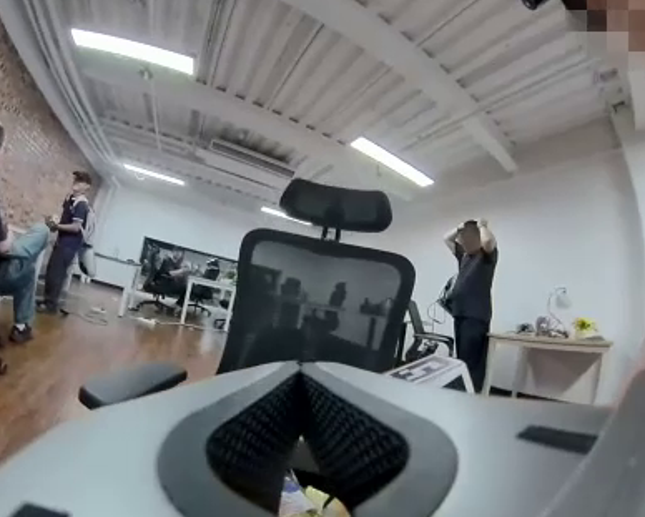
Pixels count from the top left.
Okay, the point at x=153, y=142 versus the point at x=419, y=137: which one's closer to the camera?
Closer: the point at x=419, y=137

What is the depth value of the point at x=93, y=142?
The camera is 306 centimetres from the point at x=93, y=142.

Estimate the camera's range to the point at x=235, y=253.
Roughly 475 centimetres.

